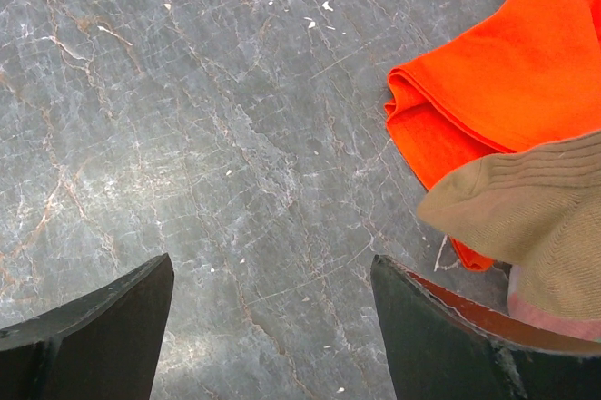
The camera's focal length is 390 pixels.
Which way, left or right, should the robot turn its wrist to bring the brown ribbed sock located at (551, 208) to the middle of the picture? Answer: right
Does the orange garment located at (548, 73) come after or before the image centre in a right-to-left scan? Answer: before
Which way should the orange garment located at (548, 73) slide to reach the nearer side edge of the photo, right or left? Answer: right
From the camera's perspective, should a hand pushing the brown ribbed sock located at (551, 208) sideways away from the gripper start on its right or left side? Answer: left
